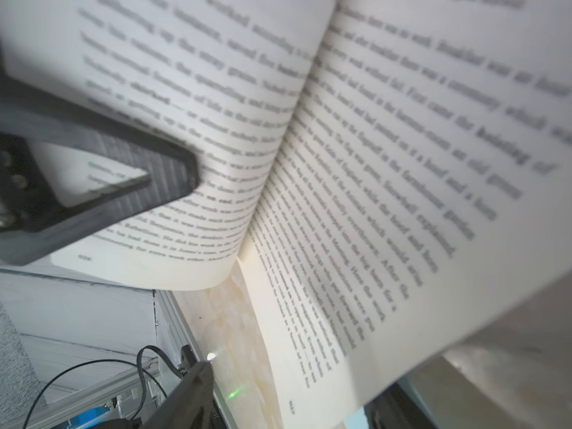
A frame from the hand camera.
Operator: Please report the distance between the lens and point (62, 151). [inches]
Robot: Around 3.1 in.
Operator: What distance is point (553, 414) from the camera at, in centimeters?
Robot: Around 6.5 cm.
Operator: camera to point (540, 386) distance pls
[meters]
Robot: Around 0.067 m.
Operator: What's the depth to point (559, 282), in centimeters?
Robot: Around 6.2 cm.
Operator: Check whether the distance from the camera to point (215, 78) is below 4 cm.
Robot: No.
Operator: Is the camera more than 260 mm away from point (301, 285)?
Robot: No.
